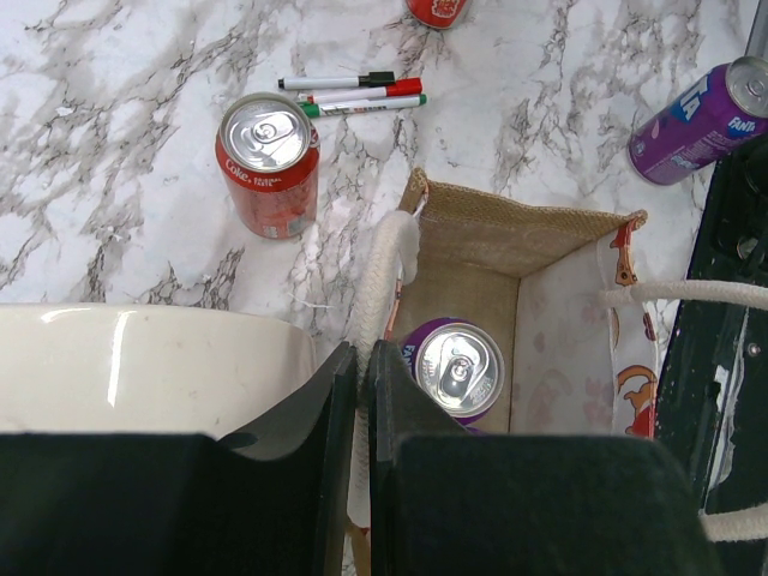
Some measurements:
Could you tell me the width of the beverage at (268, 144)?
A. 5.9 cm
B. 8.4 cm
A
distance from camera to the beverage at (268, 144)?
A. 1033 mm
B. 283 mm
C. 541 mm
B
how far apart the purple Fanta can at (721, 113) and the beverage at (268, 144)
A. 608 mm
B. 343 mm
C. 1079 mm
B
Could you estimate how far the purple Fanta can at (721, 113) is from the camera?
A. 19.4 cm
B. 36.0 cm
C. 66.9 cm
B
